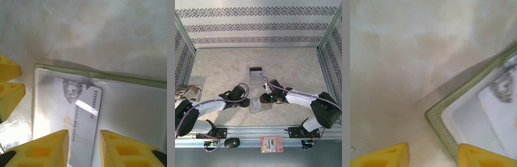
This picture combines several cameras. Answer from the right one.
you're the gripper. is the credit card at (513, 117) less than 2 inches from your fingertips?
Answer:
Nope
